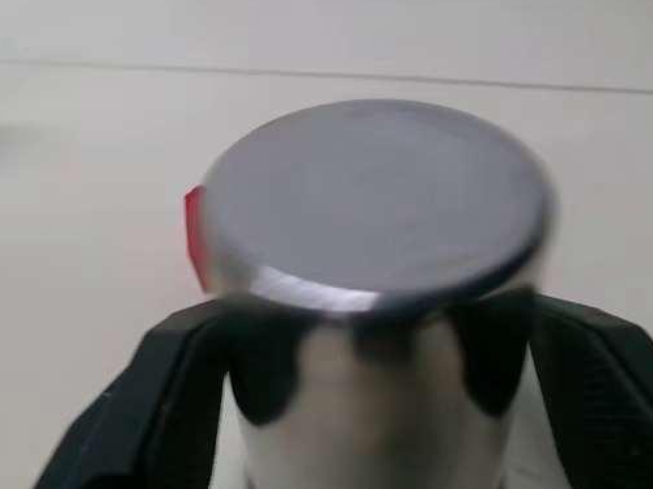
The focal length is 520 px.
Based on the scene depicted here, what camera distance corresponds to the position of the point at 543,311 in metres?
0.086

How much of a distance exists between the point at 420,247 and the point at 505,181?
2.1cm

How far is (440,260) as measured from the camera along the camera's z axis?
0.068m

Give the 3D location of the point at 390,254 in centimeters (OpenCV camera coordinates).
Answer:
(0.9, 0.1, 6.9)

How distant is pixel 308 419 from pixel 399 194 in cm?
3.6

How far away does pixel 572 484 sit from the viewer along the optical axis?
0.077 metres

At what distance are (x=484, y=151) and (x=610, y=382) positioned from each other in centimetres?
4.0

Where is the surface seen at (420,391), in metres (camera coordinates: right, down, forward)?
(0.013, 0.021, 0.071)

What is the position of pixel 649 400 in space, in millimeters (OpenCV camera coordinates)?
(39, 19, 62)

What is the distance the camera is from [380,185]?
80 mm

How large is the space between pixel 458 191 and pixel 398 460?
0.137 feet

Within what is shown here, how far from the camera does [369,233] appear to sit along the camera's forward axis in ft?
0.237

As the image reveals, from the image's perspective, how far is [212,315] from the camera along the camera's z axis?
8.1cm

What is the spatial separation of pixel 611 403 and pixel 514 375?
0.020 meters

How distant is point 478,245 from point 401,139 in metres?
0.027

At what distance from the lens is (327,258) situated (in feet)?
0.226

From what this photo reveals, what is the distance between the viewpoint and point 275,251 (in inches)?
2.72

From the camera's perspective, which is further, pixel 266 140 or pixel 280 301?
pixel 266 140

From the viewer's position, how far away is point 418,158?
8.4cm

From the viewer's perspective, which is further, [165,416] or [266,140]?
[266,140]
